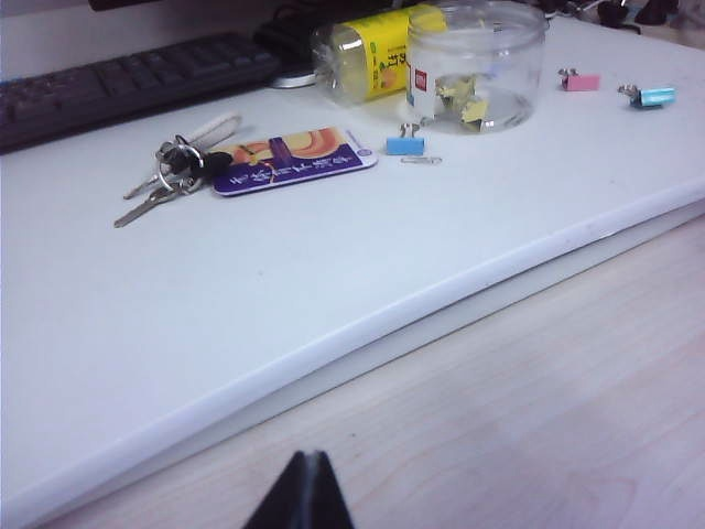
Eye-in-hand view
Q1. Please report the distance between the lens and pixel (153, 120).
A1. It's 42.8 cm away.

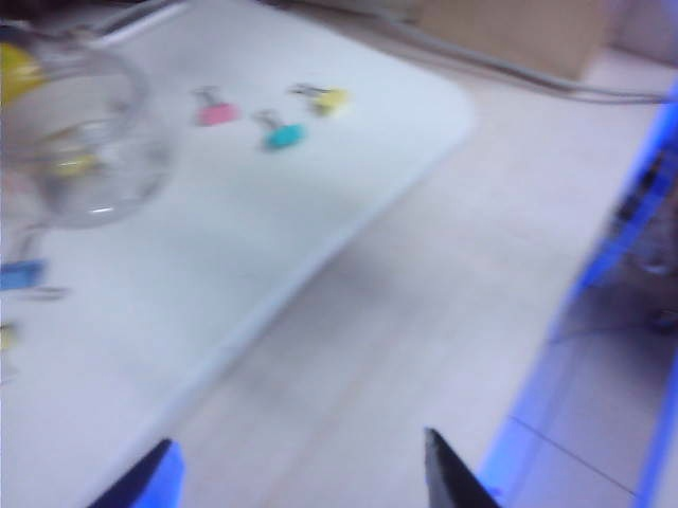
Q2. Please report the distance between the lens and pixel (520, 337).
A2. It's 34.4 cm away.

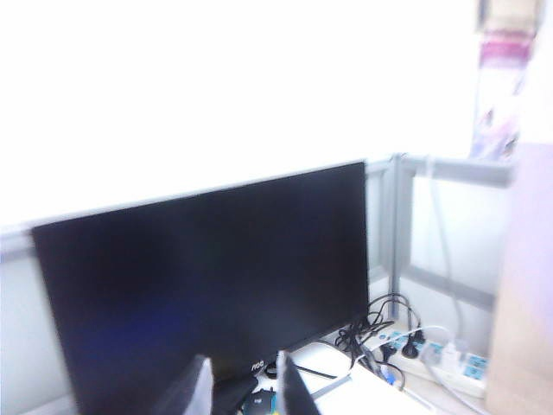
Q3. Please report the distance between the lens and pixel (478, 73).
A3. It's 105.4 cm away.

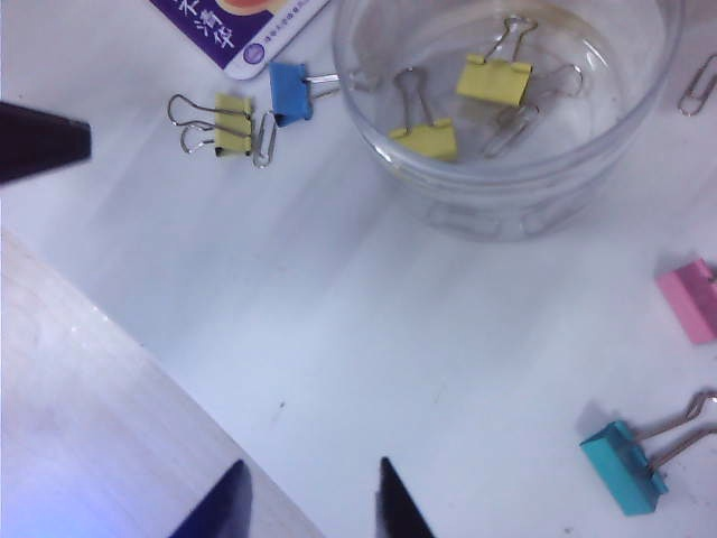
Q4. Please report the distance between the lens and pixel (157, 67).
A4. It's 25.1 cm away.

